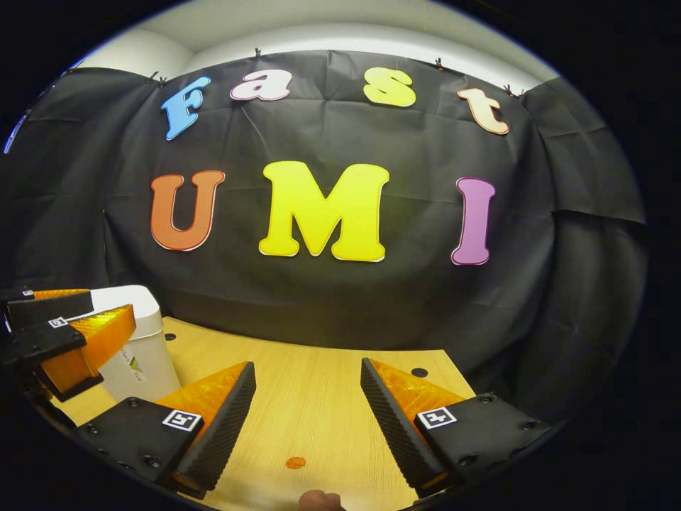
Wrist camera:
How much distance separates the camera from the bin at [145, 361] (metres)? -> ~0.238m.
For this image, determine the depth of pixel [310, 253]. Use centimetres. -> ~63.3cm.
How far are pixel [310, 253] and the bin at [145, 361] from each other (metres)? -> ~0.511m.
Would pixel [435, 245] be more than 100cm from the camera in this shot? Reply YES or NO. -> NO.
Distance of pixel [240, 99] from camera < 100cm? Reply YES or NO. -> YES.
